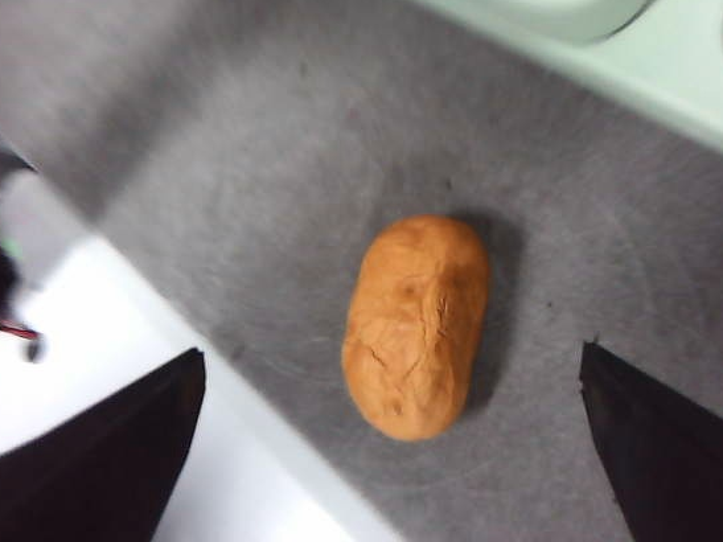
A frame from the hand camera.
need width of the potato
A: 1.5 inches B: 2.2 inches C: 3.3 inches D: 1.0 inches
B
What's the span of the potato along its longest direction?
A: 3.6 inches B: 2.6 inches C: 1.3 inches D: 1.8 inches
A
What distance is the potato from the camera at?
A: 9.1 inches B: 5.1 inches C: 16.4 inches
A
